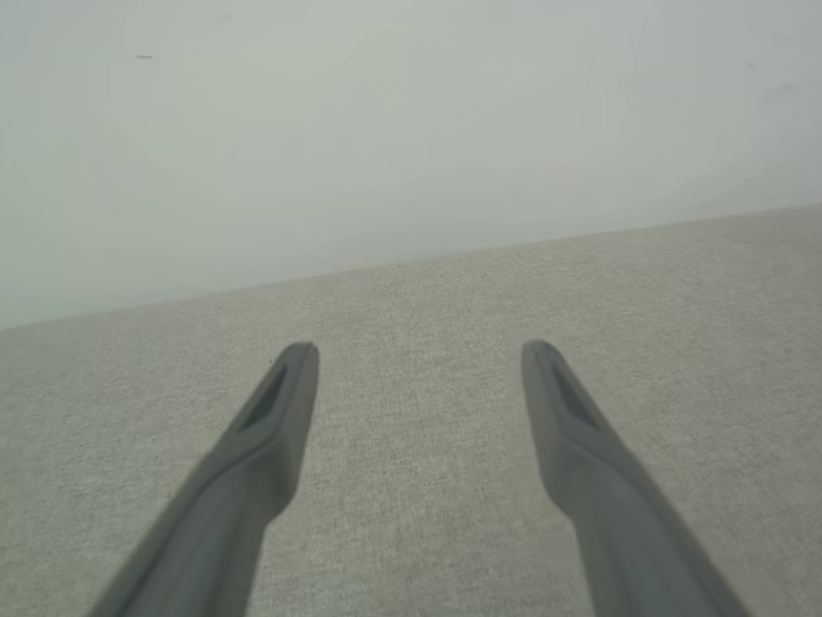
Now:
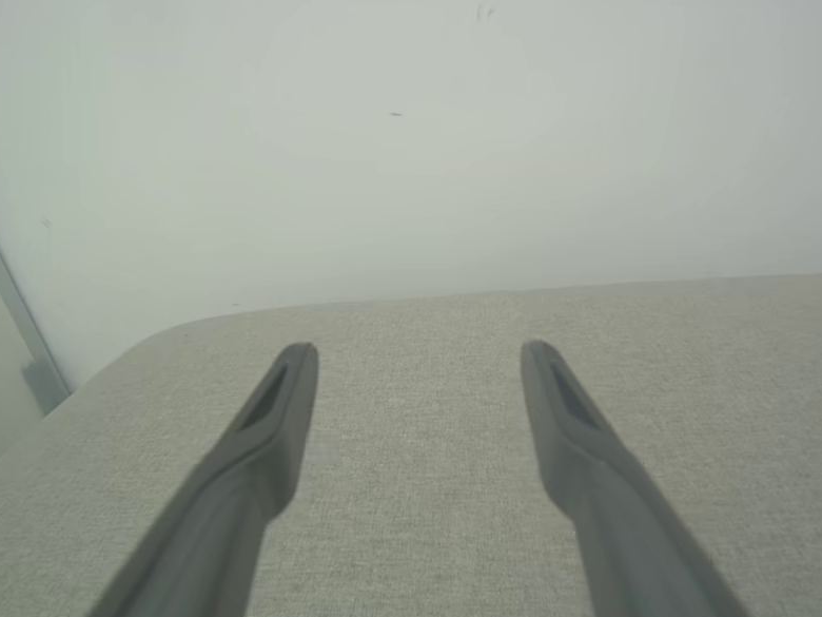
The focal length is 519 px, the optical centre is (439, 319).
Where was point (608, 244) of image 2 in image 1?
[431, 213]
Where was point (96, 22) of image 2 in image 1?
out of view
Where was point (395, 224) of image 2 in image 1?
[166, 205]
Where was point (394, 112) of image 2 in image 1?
[136, 58]
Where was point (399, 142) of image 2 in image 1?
[151, 99]
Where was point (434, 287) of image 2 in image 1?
[232, 280]
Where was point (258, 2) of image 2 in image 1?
out of view
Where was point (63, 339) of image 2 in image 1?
out of view
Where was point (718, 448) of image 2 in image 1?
[531, 501]
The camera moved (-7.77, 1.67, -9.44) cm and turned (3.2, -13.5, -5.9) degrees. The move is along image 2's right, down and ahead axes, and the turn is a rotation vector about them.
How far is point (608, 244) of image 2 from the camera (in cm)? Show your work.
In image 1: (431, 213)
Lens distortion: small
Without the rotation = (431, 213) rotated by (-3.2, 13.5, 5.9) degrees = (564, 247)
Disparity in x = 564 - 608 = -44 px
Pixels from centre = 564 - 439 = 125 px
Depth = (focal length · move right - pixels from centre · move ahead) / disparity = (519 · (-7.77) - 125 · (-9.44)) / (-44) = (-4032.63 - (-1180)) / (-44) = -2852.63 / (-44) = 64.8 cm
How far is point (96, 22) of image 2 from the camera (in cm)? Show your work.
In image 1: out of view, so can't triangulate
Depth by eye ≈ 57.8 cm
